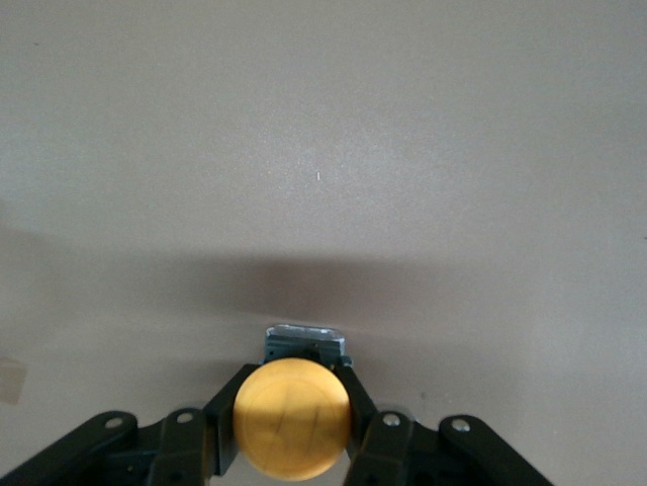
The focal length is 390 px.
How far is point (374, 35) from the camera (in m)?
0.196
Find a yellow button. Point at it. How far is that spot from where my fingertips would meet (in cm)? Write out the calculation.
Where the fingertips would meet: at (300, 387), depth ≈ 16.4 cm
Yellow button: at (290, 405), depth ≈ 12.3 cm
Forward = object depth − fingertip depth = 12.3 − 16.4 = -4.1 cm
Right of the fingertips ≈ 0.0 cm
Down from the fingertips ≈ -0.9 cm
Total distance = √(forward² + right² + down²) = √((-4.1)² + 0.0² + (-0.9)²) = 4.2 cm
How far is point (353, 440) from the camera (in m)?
0.127
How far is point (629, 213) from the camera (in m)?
0.201
